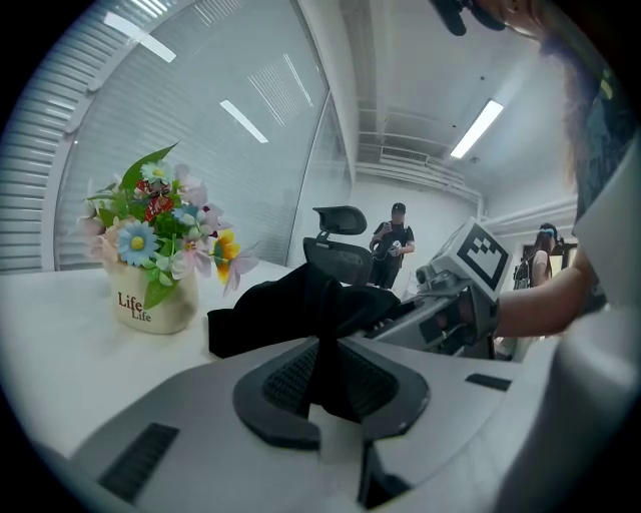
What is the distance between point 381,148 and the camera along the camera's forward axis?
2.384 meters

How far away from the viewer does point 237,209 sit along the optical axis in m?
0.576

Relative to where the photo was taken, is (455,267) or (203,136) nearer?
(455,267)

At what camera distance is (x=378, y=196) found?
3.091 m

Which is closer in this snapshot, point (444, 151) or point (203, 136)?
point (203, 136)

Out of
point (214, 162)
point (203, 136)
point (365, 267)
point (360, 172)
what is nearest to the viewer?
point (203, 136)

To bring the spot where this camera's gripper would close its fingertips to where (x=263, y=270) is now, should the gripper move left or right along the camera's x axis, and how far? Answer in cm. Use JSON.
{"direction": "left", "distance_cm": 24.4}

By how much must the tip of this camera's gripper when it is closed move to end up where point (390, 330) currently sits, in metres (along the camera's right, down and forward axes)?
(0.049, 0.008, 0.004)

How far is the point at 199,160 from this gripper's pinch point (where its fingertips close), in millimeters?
590

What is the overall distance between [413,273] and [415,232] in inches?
33.93

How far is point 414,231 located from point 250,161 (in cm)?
328.0

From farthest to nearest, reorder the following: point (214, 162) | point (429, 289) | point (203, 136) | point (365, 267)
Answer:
point (365, 267) > point (214, 162) > point (203, 136) > point (429, 289)

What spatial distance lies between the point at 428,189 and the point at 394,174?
89.2cm

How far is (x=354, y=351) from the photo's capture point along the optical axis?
3.37 inches

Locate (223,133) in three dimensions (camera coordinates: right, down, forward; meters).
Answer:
(-0.349, -0.441, 0.388)

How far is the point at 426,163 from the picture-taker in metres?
2.360

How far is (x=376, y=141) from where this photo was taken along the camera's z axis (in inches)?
101.80

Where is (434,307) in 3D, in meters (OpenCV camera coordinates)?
(0.098, 0.043, 0.110)

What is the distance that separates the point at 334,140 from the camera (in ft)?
4.778

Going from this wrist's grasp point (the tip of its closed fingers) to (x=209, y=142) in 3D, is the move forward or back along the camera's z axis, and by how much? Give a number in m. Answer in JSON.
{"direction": "forward", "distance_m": 0.247}

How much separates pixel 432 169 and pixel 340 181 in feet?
6.782

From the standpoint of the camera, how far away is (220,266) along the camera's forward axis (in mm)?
220

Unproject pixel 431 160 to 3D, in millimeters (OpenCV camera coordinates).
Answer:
(2229, -1979, 2363)

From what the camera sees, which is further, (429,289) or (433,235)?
(433,235)

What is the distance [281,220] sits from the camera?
920mm

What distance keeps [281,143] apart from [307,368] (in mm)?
956

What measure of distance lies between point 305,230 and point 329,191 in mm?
716
